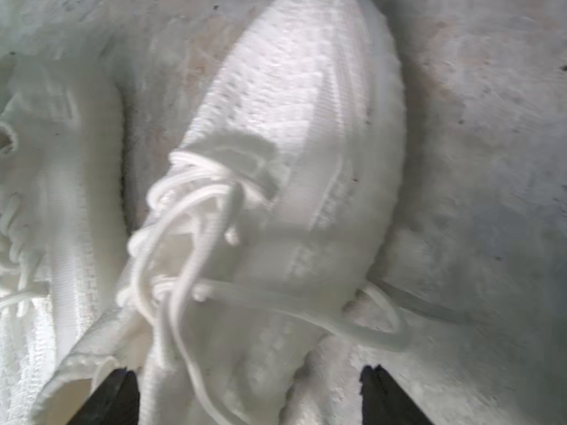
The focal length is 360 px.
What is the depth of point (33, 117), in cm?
21.0
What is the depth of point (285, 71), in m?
0.148
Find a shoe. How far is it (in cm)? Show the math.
Location: (254, 247)
Opposite edges: (147, 194), (403, 330)
Size in pixels = sqrt((403 - 147)^2 + (330 - 194)^2) = 290 px
Real size ≈ 11.2 cm
Depth = focal length * real size / size in pixels = 360 * 11.2 / 290 = 13.9 cm
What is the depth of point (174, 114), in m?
0.227
